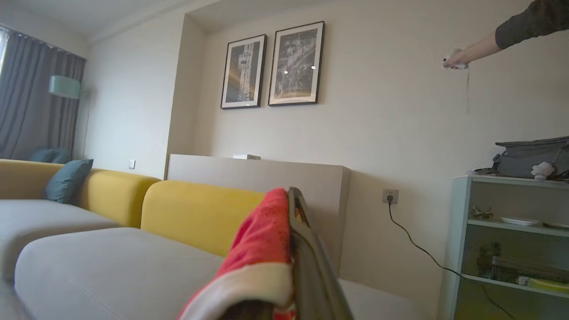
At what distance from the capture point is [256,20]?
1.751 metres

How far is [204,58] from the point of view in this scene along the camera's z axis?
198.2 centimetres

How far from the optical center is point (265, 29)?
5.592 feet

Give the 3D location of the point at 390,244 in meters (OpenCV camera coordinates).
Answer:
(0.576, 0.464, 1.186)

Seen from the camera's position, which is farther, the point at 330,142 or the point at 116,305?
the point at 330,142

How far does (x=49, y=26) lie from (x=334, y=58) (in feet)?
9.717

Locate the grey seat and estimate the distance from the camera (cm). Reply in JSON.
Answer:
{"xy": [111, 262], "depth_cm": 80.9}

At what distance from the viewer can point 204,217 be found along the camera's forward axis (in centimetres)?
107.0

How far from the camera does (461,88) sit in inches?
43.08

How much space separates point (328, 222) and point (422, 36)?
3.735 ft

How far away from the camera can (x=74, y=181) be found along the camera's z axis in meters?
1.626

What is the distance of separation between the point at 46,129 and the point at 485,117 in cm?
372.7

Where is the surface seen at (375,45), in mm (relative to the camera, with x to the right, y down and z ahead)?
(547, -675, 1310)

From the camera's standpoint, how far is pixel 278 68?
5.288 ft

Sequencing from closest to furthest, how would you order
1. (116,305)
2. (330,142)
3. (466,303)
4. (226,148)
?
(116,305) → (466,303) → (330,142) → (226,148)

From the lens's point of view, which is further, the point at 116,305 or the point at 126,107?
the point at 126,107

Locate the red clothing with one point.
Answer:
(262, 235)

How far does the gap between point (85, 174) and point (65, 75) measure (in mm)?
1541

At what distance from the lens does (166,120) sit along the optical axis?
177.8 cm
